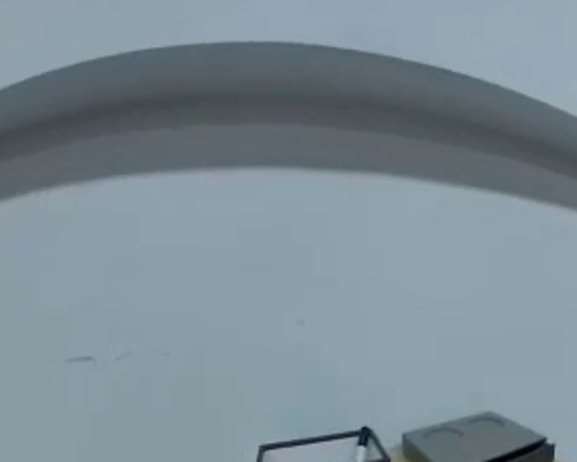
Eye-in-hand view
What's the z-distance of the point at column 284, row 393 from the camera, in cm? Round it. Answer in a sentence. The distance between the lens and the point at column 284, row 393 is 57 centimetres.
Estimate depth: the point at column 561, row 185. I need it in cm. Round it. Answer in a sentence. In camera coordinates, the point at column 561, row 185 has a depth of 63 centimetres.
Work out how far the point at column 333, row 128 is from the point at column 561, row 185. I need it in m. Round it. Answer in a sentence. The estimated distance from the point at column 561, row 185 to the point at column 333, row 128 is 0.60 metres.
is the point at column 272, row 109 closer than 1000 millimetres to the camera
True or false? true
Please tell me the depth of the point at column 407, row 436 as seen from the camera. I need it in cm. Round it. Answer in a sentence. Measured from the camera, the point at column 407, row 436 is 49 centimetres away.
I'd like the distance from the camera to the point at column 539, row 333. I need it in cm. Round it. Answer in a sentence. The point at column 539, row 333 is at a depth of 55 centimetres.
